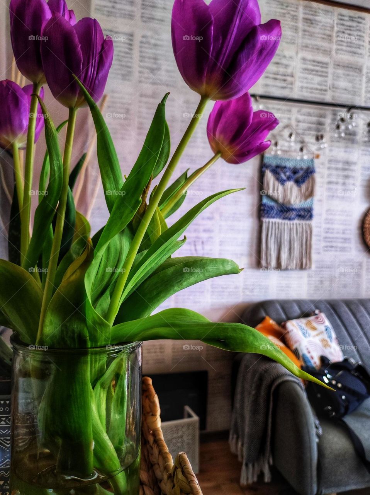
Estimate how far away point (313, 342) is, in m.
2.021
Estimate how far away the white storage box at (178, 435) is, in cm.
183.8
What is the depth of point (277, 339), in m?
2.039
